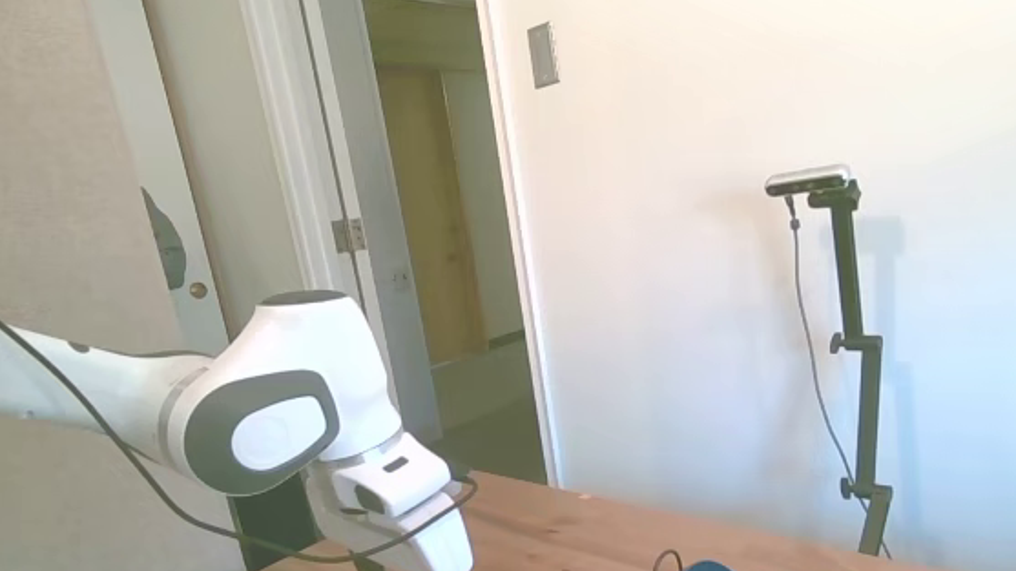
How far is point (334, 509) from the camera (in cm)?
67.7
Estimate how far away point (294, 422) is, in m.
0.522
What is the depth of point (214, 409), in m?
0.492
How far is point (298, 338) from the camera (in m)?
0.542
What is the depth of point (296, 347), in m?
0.540
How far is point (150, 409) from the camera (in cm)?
53.6
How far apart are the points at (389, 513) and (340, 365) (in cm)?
12.4
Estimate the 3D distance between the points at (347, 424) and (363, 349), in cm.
6.2
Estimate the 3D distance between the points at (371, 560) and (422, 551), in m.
0.146
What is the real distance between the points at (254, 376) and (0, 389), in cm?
15.9
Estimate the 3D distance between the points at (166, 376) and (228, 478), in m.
0.114
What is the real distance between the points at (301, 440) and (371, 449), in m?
0.072
